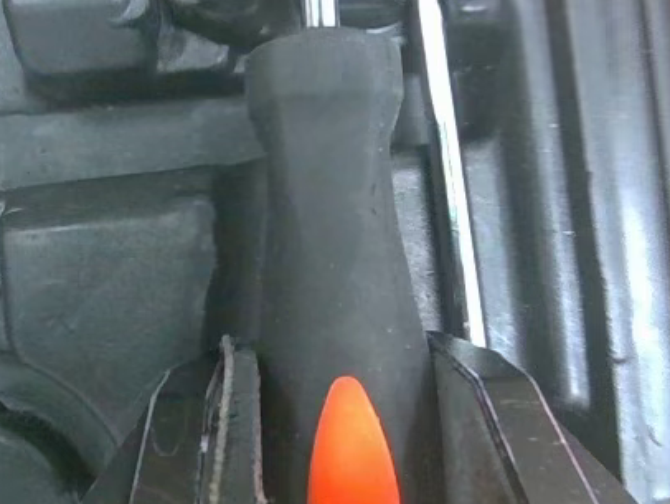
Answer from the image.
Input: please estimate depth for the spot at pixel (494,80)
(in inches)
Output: Approximately 4.6 inches.
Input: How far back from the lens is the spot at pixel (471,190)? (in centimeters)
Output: Approximately 11.7 centimeters.
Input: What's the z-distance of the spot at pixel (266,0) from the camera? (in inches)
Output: Approximately 4.3 inches.
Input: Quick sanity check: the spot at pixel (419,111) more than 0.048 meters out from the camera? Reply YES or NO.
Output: YES.
